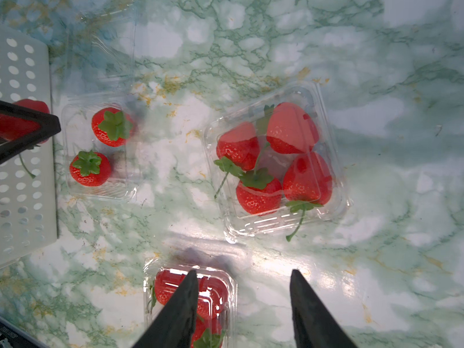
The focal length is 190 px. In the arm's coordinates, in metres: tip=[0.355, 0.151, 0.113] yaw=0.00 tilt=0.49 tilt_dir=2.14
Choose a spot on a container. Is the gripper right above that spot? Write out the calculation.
Container: at (286, 119)
Going straight down, the gripper lands at: (267, 219)
Gap right in the image ≈ 0.017 m
Gap up in the image ≈ 0.085 m
Image right, in the arm's axes = (cos(yaw), sin(yaw)) = (cos(0.00), sin(0.00)) = (1.000, 0.000)
Image up, in the arm's axes = (-sin(yaw), cos(yaw)) = (0.000, 1.000)
Move = gap right · image right + gap up · image up = 0.017 · (1.000, 0.000) + 0.085 · (0.000, 1.000) = (0.017, 0.085) m
Goal = tip + move = (0.355, 0.151) + (0.017, 0.085) = (0.372, 0.236) m
Length of the move = √(0.017² + 0.085²) = 0.087 m
Lined up (within 0.02 m)? 0.087 ≥ 0.02, so no
